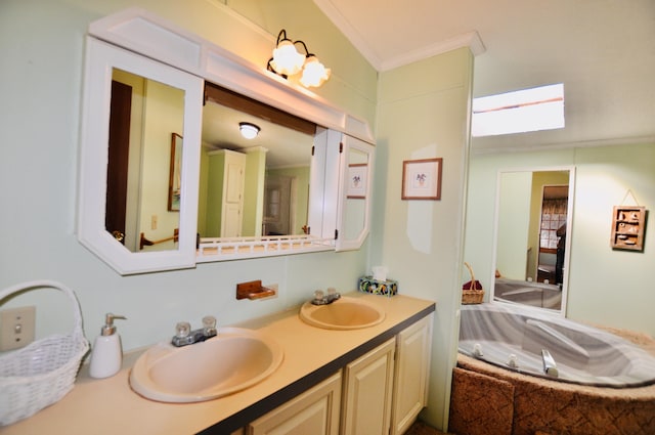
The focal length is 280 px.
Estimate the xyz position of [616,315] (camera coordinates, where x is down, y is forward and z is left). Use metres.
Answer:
(1.04, 2.93, -3.05)

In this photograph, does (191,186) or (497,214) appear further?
(497,214)

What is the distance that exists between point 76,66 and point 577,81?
2.93m

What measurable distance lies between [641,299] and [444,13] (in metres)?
3.43

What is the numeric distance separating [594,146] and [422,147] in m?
2.50

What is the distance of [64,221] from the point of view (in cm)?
91

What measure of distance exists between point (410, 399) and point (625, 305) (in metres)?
2.84

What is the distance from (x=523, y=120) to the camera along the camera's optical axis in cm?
289

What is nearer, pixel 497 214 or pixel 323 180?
pixel 323 180

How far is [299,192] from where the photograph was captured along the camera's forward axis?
175 centimetres

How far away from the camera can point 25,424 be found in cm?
69

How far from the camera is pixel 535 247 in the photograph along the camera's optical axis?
431 centimetres

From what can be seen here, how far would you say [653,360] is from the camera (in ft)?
6.75

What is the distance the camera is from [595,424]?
1.65 meters

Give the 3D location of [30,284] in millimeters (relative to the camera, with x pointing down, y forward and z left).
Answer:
(194, 814, 869)

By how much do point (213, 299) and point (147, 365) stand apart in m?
0.37

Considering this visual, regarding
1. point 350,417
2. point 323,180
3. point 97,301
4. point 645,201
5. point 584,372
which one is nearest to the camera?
point 97,301

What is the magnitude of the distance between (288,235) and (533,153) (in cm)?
333

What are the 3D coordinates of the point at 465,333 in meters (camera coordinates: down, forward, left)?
(1.21, 2.91, -1.44)

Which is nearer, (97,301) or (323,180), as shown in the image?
(97,301)

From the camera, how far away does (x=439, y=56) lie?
1.96 m

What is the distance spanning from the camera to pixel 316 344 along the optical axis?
1.21 metres

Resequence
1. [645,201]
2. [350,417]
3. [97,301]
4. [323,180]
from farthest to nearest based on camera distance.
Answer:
1. [645,201]
2. [323,180]
3. [350,417]
4. [97,301]
